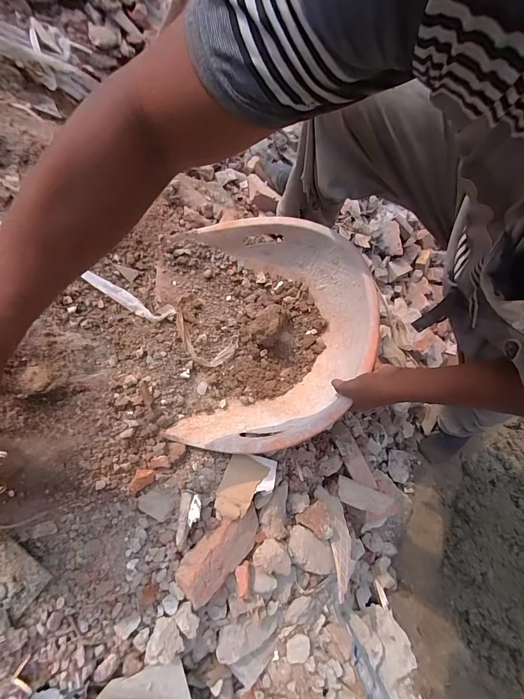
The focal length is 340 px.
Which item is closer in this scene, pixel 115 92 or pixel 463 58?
pixel 463 58

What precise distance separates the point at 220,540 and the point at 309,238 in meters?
0.562

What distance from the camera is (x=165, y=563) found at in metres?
0.505

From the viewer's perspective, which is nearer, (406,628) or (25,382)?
(25,382)

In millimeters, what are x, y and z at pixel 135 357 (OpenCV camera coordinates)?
(-227, 15, 607)

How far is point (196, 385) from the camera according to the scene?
645 mm

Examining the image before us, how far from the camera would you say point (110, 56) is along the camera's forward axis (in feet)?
3.280

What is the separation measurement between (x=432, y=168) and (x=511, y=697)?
5.189 ft

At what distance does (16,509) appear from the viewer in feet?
1.484

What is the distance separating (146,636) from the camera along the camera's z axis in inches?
18.34

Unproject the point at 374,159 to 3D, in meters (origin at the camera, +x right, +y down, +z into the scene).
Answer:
(0.172, -0.290, 0.521)

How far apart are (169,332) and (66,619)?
0.439 metres

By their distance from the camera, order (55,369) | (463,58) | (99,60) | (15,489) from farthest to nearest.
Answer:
1. (99,60)
2. (55,369)
3. (15,489)
4. (463,58)

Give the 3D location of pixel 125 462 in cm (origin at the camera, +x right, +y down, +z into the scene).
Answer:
(-22.1, 18.4, 54.6)

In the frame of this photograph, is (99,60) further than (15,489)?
Yes

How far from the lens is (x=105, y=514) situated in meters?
0.514

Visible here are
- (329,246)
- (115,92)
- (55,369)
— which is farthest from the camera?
(329,246)

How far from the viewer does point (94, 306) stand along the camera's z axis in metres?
0.596

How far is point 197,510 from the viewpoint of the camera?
504 millimetres

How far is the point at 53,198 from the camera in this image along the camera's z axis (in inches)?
10.41

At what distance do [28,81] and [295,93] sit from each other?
3.246 ft

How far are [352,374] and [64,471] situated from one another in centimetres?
49.4

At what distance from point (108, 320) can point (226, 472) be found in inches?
13.30
